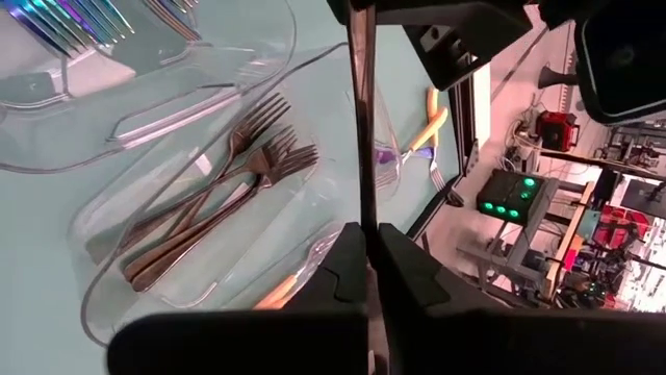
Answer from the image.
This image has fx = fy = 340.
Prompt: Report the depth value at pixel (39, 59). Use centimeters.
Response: Approx. 20.8 centimeters

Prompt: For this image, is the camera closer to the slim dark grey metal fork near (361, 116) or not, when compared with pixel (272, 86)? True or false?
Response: True

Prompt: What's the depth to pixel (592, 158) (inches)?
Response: Approx. 139.1 inches

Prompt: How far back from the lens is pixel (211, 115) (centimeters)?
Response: Approx. 29.9 centimeters

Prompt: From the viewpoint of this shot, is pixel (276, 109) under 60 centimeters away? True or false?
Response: True

